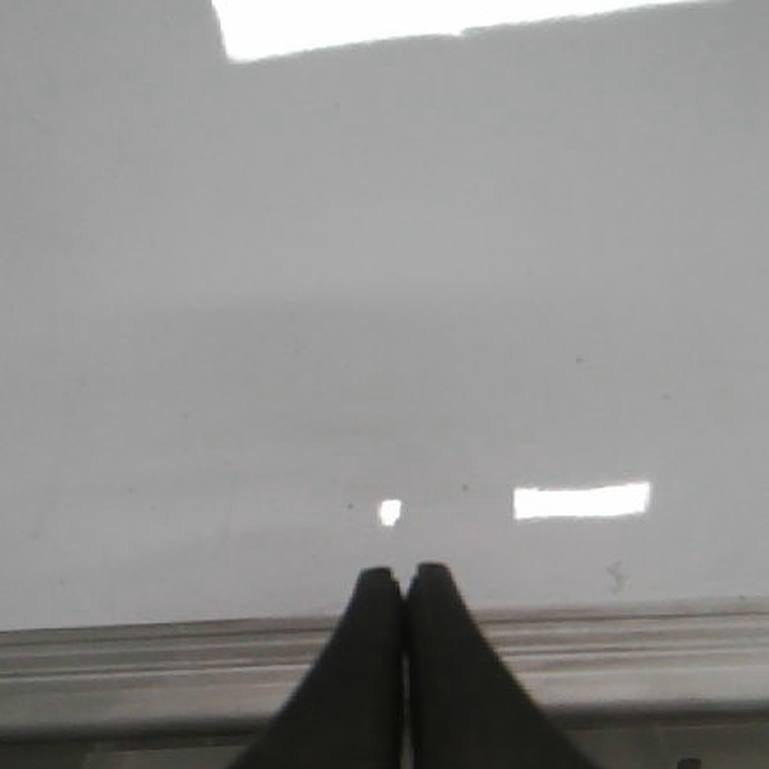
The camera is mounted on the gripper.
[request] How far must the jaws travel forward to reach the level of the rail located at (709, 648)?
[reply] About 1.4 in
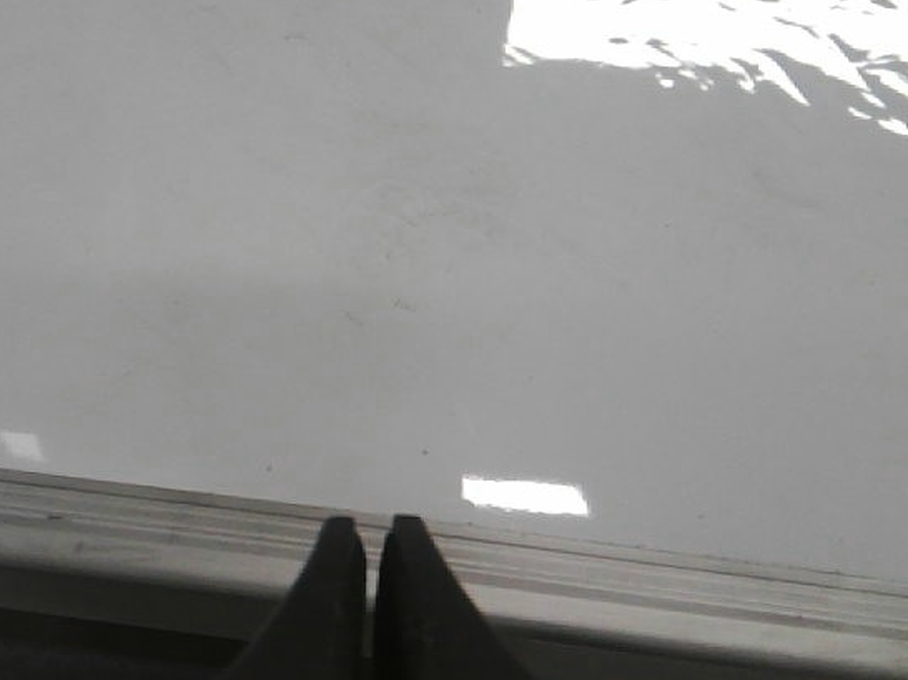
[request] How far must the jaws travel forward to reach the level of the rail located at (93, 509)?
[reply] About 2.5 in
